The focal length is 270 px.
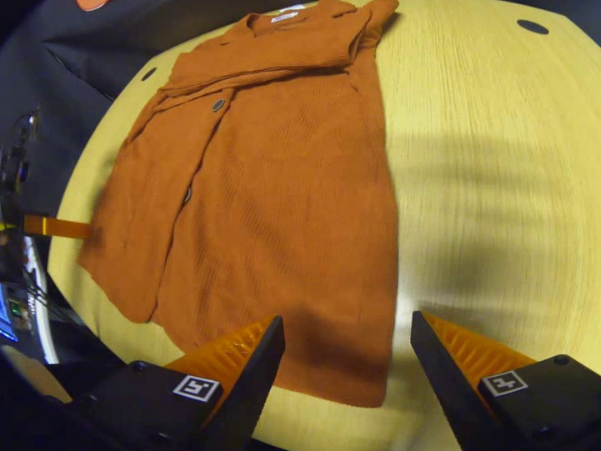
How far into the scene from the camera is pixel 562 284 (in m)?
0.114

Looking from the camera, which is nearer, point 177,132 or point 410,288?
point 410,288

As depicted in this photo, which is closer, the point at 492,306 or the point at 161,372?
the point at 161,372

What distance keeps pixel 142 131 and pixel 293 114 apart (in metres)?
0.303

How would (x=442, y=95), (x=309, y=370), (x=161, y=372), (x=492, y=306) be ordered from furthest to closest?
(x=442, y=95) → (x=309, y=370) → (x=492, y=306) → (x=161, y=372)

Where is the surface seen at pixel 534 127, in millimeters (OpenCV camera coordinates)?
(199, -95, 150)

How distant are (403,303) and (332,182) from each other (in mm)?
113

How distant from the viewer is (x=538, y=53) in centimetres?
15.8

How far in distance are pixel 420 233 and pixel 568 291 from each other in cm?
12.7

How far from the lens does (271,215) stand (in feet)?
0.685

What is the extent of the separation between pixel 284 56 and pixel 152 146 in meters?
0.227

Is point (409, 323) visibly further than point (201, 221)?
No

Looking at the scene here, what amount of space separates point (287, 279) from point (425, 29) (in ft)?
1.247

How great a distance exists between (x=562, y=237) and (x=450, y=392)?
0.500ft

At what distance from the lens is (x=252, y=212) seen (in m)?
0.216

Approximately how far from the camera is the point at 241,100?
0.281 m

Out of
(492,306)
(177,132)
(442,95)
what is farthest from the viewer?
(177,132)

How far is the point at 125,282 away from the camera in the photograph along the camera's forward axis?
0.265m

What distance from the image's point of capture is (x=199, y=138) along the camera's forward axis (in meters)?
0.277

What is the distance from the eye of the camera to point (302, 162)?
216 mm

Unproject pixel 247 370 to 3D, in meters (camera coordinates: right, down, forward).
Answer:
(-0.024, 0.067, 0.093)

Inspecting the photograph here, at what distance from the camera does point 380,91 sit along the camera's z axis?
0.715 ft

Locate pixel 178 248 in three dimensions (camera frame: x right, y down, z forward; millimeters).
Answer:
(-117, 26, 237)
